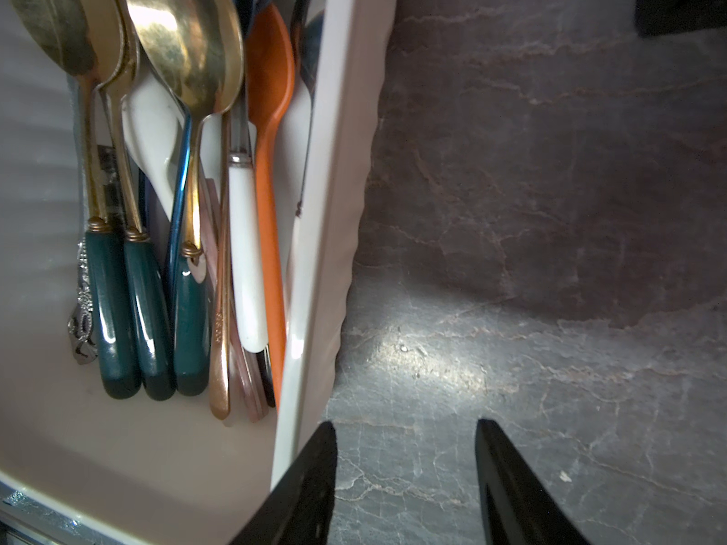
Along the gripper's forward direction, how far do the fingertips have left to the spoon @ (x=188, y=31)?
62 mm.

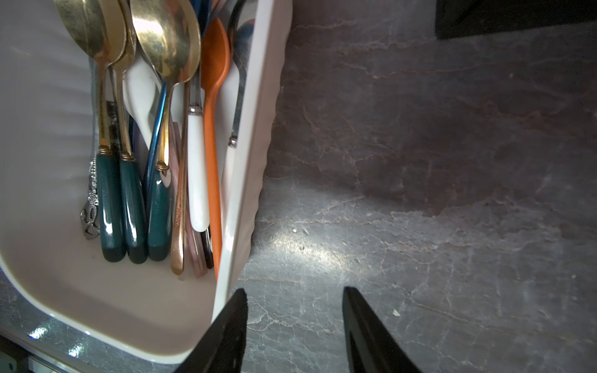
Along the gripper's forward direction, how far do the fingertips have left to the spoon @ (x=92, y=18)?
88 mm.

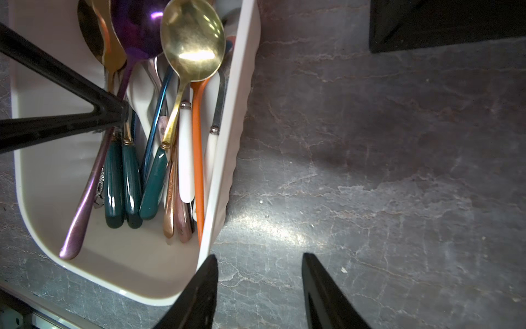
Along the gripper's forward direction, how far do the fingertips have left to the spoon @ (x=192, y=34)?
101 mm.

